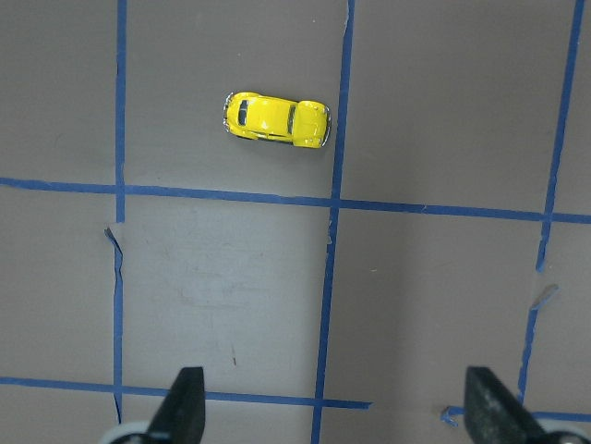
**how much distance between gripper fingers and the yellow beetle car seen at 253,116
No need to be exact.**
Approx. 0.34 m.

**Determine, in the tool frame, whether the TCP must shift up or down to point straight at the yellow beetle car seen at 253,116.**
Up.

